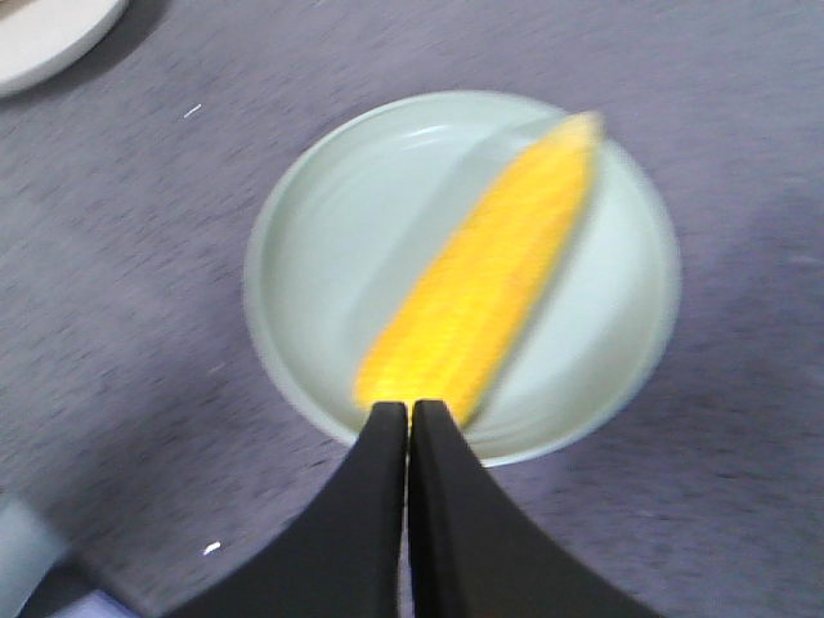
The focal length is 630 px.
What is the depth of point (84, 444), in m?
0.288
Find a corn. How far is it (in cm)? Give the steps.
Location: (444, 346)
Edge pixels: (448, 243), (538, 296)
Span in pixels = sqrt((538 - 448)^2 + (296 - 243)^2) = 104 px
Physical span ≈ 4.6 cm
Distance from the camera = focal length * physical span / span in pixels = 630 * 4.6 / 104 = 27.9 cm
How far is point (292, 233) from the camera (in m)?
0.318
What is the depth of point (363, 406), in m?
0.258
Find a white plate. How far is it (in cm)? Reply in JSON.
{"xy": [362, 213], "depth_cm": 33.2}
